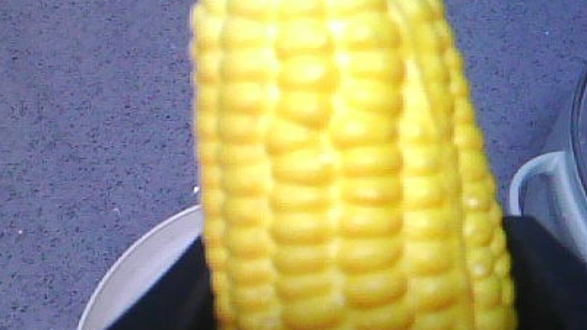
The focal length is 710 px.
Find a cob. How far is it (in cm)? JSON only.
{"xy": [357, 250], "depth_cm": 8.2}
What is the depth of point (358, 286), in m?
0.082
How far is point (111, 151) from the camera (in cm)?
50.8
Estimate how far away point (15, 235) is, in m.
0.467
